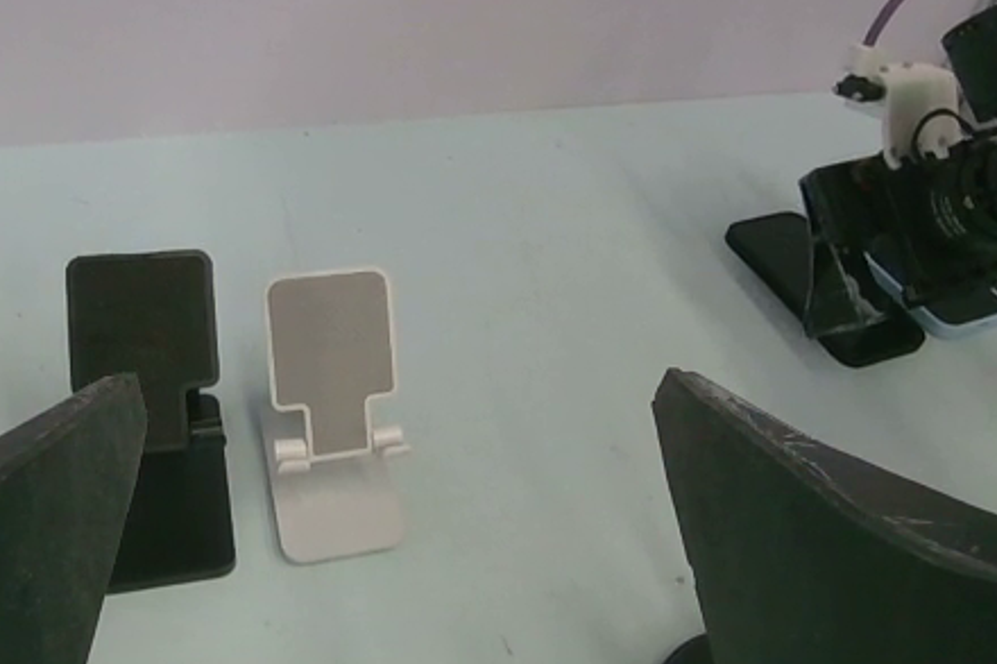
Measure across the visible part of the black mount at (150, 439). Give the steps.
Real span ≈ 16.2 cm
Endpoints: (136, 255), (162, 582)
Apparent span = √((162 - 136)² + (582 - 255)²) = 328 px
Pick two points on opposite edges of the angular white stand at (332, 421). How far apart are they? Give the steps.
Real span ≈ 14.8 cm
Endpoints: (317, 274), (346, 556)
Apparent span = √((346 - 317)² + (556 - 274)²) = 283 px
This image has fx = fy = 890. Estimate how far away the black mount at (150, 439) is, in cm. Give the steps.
Distance = focal length × real span / apparent span = 890 × 16.2 / 328 = 44.0 cm
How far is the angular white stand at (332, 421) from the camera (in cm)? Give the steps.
Distance = focal length × real span / apparent span = 890 × 14.8 / 283 = 46.5 cm
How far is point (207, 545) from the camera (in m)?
0.45
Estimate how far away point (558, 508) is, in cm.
49.3
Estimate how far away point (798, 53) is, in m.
0.85
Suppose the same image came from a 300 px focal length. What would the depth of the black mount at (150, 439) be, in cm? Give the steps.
Distance = focal length × real span / apparent span = 300 × 16.2 / 328 = 14.8 cm
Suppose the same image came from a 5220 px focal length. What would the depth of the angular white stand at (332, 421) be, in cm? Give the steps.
Distance = focal length × real span / apparent span = 5220 × 14.8 / 283 = 273.0 cm
